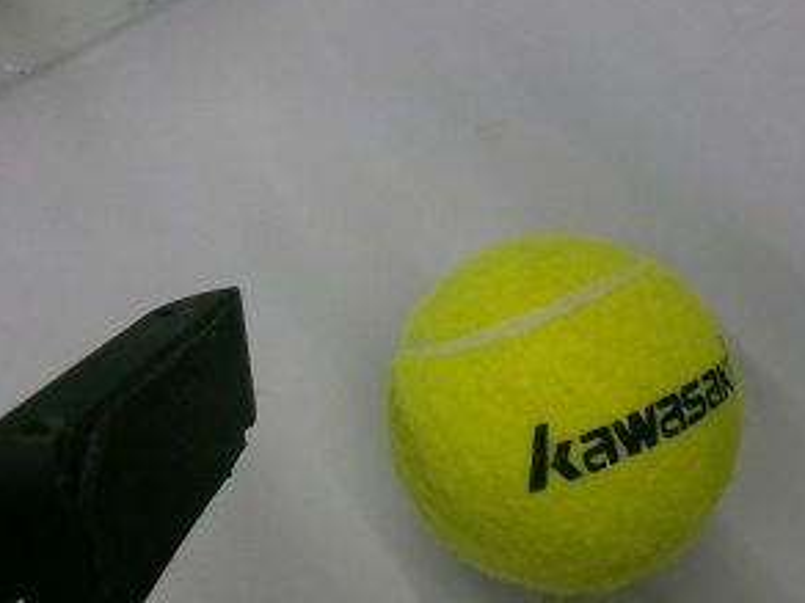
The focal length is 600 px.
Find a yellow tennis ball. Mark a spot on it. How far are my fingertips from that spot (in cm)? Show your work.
Where the fingertips would meet: pixel (536, 318), depth ~ 11.2 cm
Yellow tennis ball: pixel (566, 408), depth ~ 8.7 cm
Ahead = object depth - fingertip depth = 8.7 - 11.2 = -2.5 cm
Right of the fingertips ~ 0.2 cm
Down from the fingertips ~ 1.1 cm
Total distance = sqrt(ahead**2 + right**2 + down**2) = sqrt((-2.5)**2 + 0.2**2 + 1.1**2) = 2.7 cm
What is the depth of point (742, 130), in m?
0.175
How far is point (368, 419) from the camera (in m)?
0.149
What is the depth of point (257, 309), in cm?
16.1
